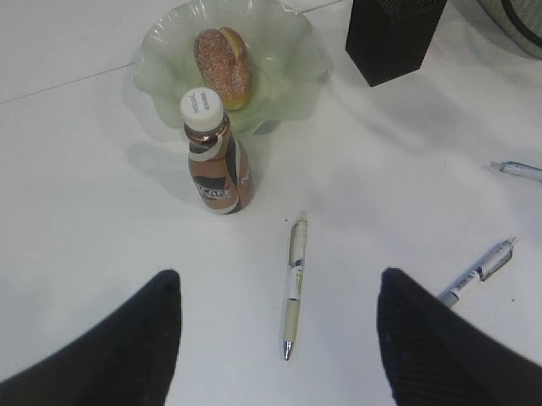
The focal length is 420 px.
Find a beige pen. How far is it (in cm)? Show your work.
Location: (292, 285)
Edges: (286, 360), (300, 215)
Span in pixels = sqrt((300 - 286)^2 + (360 - 215)^2) = 146 px
Real span: about 14.6 cm
Depth = focal length * real span / span in pixels = 420 * 14.6 / 146 = 42.0 cm
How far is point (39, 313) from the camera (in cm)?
41.3
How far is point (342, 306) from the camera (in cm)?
40.6
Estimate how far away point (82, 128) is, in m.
0.509
